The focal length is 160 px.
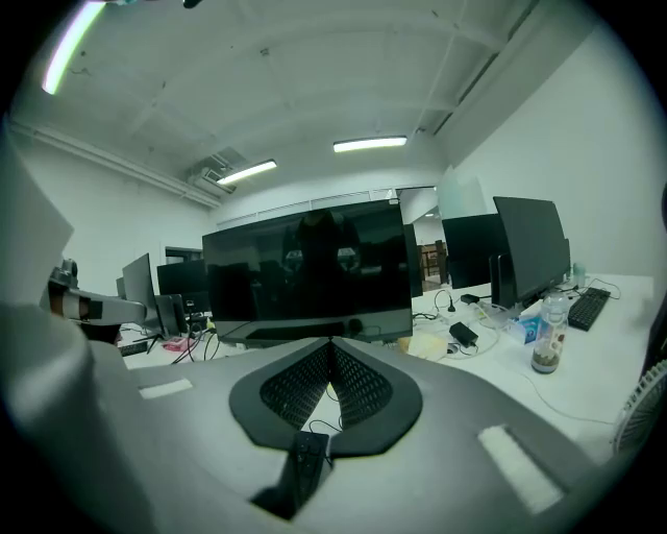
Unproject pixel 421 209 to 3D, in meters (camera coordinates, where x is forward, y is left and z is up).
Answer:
(2.813, -1.717, 1.062)

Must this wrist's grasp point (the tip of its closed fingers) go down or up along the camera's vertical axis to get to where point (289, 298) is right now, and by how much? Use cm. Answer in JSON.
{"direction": "down", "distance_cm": 4.2}

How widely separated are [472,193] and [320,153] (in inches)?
115.07

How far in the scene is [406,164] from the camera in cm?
269.0

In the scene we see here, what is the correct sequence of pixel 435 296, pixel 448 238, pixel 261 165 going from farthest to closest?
pixel 261 165 → pixel 435 296 → pixel 448 238

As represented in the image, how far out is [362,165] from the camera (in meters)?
2.772

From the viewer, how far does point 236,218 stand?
3058 mm

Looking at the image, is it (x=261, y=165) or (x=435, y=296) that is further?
(x=261, y=165)

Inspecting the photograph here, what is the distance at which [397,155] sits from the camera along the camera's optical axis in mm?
2697

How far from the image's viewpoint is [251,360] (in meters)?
0.067

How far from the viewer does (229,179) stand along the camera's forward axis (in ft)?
7.377

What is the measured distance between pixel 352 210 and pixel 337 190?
276.6cm

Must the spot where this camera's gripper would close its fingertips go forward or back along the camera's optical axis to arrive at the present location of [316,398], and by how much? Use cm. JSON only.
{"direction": "back", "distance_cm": 2.1}

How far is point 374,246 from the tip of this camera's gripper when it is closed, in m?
0.300

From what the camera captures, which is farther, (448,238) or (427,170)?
(427,170)

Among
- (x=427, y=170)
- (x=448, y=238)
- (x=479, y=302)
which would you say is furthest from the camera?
(x=427, y=170)

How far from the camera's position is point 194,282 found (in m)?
0.863

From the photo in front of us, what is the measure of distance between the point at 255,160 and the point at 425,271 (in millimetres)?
4372

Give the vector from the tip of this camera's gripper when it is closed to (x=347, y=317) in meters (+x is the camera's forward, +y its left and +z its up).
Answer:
(0.278, -0.038, -0.086)

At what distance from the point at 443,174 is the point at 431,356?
11.968ft

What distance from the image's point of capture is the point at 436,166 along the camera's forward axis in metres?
2.631

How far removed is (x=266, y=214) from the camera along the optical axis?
2996mm

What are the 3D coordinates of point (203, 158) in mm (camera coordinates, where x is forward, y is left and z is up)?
(2081, 2442, 1941)

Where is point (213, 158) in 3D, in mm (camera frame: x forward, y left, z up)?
(2185, 2296, 1965)

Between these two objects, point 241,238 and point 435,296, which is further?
point 435,296

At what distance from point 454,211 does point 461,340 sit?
2877mm

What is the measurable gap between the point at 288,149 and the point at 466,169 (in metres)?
3.475
